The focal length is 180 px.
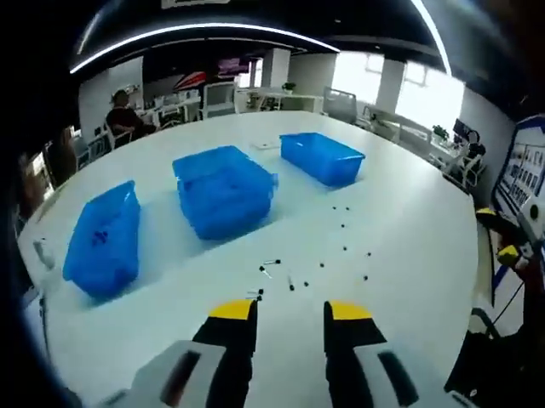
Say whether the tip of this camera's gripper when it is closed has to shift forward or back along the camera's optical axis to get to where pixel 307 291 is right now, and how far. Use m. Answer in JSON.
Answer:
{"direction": "forward", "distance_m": 0.049}

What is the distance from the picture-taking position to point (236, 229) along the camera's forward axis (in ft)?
0.745

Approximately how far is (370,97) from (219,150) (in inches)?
198.51

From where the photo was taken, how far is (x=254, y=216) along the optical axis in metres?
0.236

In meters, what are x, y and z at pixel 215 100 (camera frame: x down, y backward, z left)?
(-1.520, -1.756, 0.891)

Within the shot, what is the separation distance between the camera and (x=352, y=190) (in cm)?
32.4

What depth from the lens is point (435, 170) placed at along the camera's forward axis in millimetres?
565

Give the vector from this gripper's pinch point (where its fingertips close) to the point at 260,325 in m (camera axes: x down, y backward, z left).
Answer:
(0.045, -0.019, 0.021)

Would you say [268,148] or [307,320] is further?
[268,148]

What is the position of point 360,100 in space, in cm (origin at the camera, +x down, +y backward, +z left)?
(-322.5, -369.4, -200.1)

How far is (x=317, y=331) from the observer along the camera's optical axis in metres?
0.142

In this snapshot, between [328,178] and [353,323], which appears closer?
[353,323]

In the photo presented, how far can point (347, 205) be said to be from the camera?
287 millimetres

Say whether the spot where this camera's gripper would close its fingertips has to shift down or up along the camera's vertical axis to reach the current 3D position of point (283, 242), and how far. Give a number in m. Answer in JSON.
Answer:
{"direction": "up", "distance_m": 0.024}

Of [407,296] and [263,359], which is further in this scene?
[407,296]

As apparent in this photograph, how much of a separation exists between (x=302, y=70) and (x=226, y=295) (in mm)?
6103

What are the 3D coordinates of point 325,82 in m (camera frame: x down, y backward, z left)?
(-3.933, -3.882, -1.135)

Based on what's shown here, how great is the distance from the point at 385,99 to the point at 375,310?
5147 millimetres

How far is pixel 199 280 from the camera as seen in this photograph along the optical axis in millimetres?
169

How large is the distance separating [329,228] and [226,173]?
0.707 ft

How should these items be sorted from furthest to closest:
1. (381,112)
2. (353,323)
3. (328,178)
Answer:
(381,112) → (328,178) → (353,323)

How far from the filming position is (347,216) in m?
0.266

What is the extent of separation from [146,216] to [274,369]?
0.926 ft

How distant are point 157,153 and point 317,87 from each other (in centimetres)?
539.1

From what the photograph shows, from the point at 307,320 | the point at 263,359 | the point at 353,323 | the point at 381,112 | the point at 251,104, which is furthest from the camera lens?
the point at 251,104

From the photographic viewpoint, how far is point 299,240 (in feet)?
0.734

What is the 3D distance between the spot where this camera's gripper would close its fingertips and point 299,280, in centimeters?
6.1
